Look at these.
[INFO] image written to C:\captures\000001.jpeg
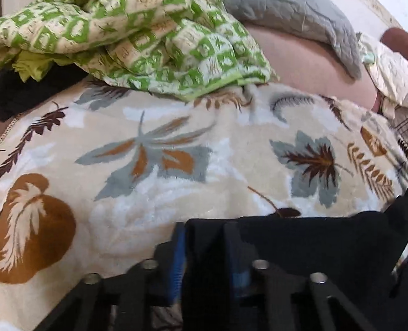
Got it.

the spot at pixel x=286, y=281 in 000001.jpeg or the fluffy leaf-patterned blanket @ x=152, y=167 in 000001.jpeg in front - The spot at pixel x=286, y=281 in 000001.jpeg.
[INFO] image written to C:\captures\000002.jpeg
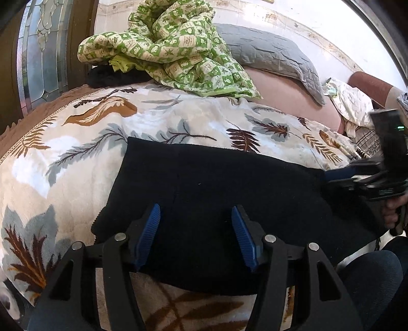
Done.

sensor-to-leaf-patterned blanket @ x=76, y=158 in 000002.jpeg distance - 14.6 centimetres.
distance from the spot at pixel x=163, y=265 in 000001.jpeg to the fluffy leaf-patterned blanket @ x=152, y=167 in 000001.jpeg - 12.0 centimetres.
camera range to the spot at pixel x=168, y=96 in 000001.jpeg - 29.3 centimetres.
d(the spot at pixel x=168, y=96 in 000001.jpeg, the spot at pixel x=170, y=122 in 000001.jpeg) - 7.1 centimetres.
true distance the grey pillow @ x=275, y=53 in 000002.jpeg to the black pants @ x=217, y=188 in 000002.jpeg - 64.8 centimetres.
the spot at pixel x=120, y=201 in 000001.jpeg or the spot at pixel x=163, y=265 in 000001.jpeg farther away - The spot at pixel x=120, y=201 in 000001.jpeg.
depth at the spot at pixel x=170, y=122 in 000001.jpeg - 24.9 centimetres.
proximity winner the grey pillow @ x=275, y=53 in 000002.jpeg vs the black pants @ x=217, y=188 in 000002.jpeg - The black pants.
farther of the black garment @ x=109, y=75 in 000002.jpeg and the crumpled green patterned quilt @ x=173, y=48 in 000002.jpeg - The black garment.
